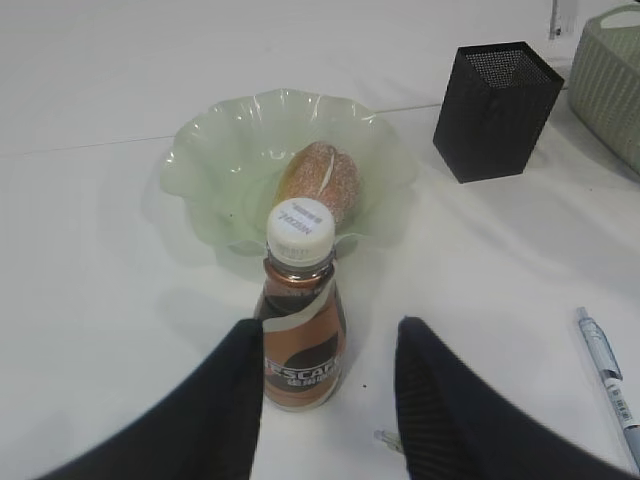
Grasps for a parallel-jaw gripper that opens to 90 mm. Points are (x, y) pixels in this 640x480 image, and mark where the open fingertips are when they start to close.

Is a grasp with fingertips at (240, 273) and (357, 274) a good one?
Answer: Yes

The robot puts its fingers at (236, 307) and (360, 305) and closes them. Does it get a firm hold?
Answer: No

